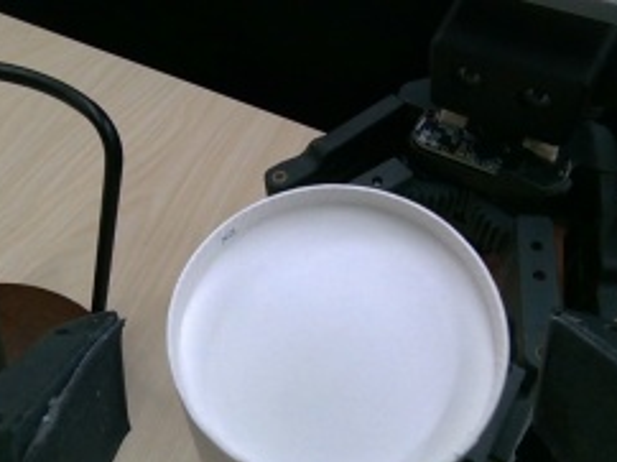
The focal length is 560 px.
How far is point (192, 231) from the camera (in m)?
0.364
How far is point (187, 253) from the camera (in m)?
0.347
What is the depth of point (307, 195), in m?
0.093
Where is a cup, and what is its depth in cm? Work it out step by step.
Pixel: (340, 345)
Endpoints: (190, 416), (506, 325)
Size in pixels = √((506 - 190)² + (416 - 325)²) = 329 px
Actual size ≈ 4.9 cm
Depth = focal length · actual size / size in pixels = 560 · 4.9 / 329 = 8.3 cm
